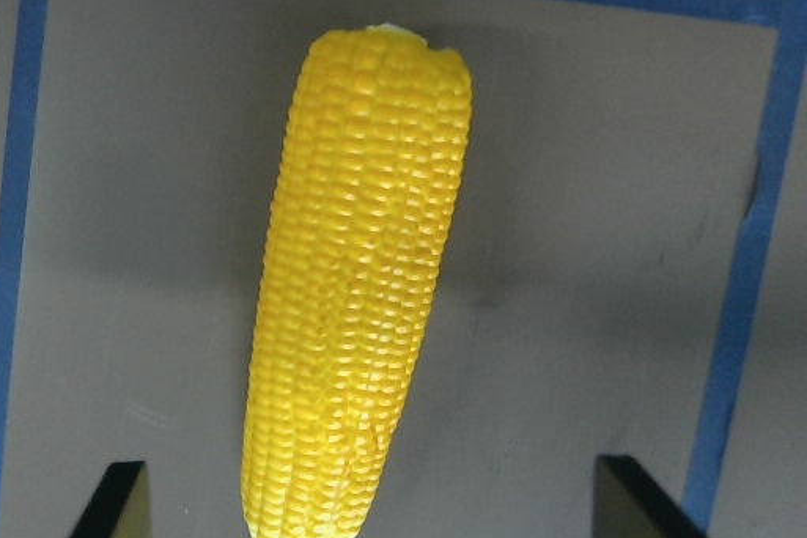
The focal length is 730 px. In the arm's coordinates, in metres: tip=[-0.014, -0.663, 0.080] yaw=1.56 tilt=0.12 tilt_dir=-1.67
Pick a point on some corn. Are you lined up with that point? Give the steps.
Corn: pixel (359, 340)
Where the gripper would land: (371, 409)
Offset right in the picture ~ -0.003 m
Offset up in the picture ~ 0.021 m
Picture right, in the arm's axes = (cos(yaw), sin(yaw)) = (cos(1.56), sin(1.56)) = (0.011, 1.000)
Picture up, in the arm's axes = (-sin(yaw), cos(yaw)) = (-1.000, 0.011)
Move = offset right * picture right + offset up * picture up = -0.003 * (0.011, 1.000) + 0.021 * (-1.000, 0.011) = (-0.021, -0.003) m
New position = tip + move = (-0.014, -0.663) + (-0.021, -0.003) = (-0.035, -0.666) m
Distance to move = sqrt((-0.021)**2 + (-0.003)**2) = 0.021 m
Lined up (within 0.02 m)? 0.021 >= 0.02, so no
